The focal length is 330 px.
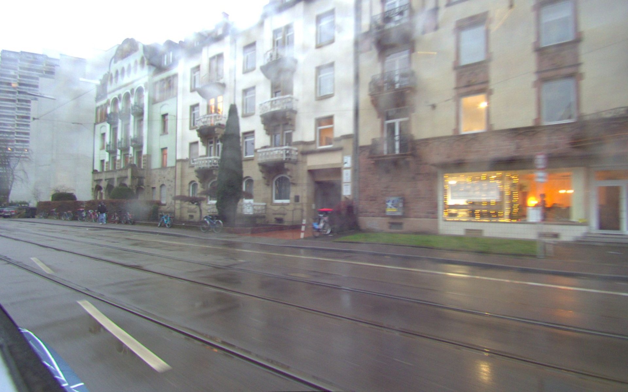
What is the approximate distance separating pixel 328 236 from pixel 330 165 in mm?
6175

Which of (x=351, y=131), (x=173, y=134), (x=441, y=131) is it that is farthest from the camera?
(x=173, y=134)

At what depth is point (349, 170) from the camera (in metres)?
20.2

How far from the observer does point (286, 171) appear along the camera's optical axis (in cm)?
2311

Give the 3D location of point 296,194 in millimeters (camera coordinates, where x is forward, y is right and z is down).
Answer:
(22484, -893, -16)

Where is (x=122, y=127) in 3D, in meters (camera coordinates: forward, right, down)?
(38.55, -22.09, -7.74)

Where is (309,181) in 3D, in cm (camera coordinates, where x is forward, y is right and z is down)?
(2238, 3, -89)

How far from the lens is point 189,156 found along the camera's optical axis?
102 feet

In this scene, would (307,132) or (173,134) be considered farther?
(173,134)

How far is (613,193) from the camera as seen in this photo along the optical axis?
56.0ft

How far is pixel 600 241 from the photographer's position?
12.7 meters

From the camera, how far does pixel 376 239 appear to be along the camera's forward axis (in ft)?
44.6

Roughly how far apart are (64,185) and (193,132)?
36.8 m

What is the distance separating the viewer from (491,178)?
61.6 ft

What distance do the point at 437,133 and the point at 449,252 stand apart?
27.3 feet

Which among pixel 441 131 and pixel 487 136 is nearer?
pixel 487 136

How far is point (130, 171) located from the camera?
33442mm

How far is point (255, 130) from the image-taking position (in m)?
25.7

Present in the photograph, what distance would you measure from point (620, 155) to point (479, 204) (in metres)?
5.41

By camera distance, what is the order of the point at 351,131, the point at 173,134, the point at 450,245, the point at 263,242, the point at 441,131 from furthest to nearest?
1. the point at 173,134
2. the point at 351,131
3. the point at 441,131
4. the point at 263,242
5. the point at 450,245

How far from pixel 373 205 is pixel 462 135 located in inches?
238

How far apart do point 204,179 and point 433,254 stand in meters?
22.6

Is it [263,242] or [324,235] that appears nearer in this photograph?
[263,242]
